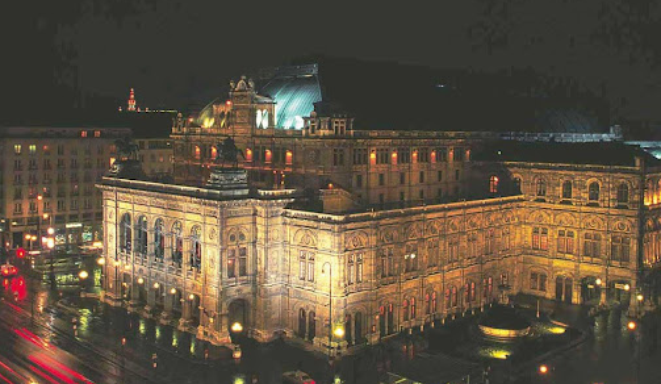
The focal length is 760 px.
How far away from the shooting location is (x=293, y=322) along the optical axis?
72.3 meters

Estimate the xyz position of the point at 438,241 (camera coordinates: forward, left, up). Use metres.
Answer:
(78.56, -11.10, -5.10)

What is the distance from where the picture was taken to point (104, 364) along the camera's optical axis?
6328cm

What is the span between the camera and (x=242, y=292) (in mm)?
72126

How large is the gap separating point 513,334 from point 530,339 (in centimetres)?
160

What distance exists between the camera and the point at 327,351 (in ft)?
221

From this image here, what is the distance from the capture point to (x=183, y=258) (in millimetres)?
75664

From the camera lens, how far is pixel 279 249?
73.1 meters

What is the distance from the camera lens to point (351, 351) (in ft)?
223

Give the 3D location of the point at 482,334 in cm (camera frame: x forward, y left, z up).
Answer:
(7239, -1447, -1356)

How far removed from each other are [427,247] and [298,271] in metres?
14.0

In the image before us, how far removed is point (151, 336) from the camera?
7284 cm

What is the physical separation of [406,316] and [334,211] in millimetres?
13346

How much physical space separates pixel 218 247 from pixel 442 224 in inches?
924

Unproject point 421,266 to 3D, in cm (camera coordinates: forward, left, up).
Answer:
(7643, -908, -746)

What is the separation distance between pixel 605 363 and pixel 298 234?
29.3 metres

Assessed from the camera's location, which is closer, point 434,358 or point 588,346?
point 434,358

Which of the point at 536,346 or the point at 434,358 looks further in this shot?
the point at 536,346

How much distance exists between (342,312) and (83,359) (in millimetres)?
22456

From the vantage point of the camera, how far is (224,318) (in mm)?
70374
